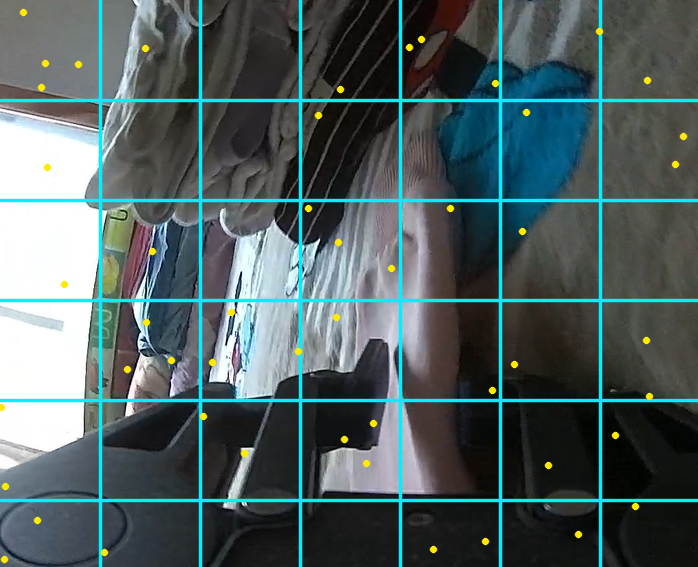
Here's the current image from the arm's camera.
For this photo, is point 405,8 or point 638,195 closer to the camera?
point 638,195

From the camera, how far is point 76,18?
about 139.7 centimetres

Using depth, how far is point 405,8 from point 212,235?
about 101.5 centimetres

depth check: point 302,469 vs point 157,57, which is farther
point 157,57

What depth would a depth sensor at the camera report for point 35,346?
about 161.8 centimetres

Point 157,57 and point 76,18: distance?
about 160.4 centimetres

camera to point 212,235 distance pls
about 117.4 centimetres

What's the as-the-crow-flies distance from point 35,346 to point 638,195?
about 198.4 centimetres

